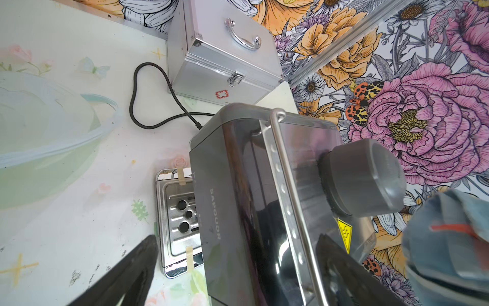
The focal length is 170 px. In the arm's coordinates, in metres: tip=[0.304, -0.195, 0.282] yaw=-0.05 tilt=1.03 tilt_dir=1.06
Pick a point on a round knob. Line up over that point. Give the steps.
Round knob: pixel (362, 173)
Going straight down, the gripper lands at: (147, 233)
Gap right in the image ≈ 0.114 m
Gap up in the image ≈ 0.049 m
Image right, in the arm's axes = (cos(yaw), sin(yaw)) = (cos(-0.05), sin(-0.05)) = (0.999, -0.050)
Image up, in the arm's axes = (-sin(yaw), cos(yaw)) = (0.050, 0.999)
Move = gap right × image right + gap up × image up = 0.114 × (0.999, -0.050) + 0.049 × (0.050, 0.999) = (0.116, 0.043) m
Target = tip + move = (0.304, -0.195) + (0.116, 0.043) = (0.420, -0.152) m
Length of the move = √(0.116² + 0.043²) = 0.124 m
Lined up before moving (within 0.02 m)? 0.124 ≥ 0.02, so no
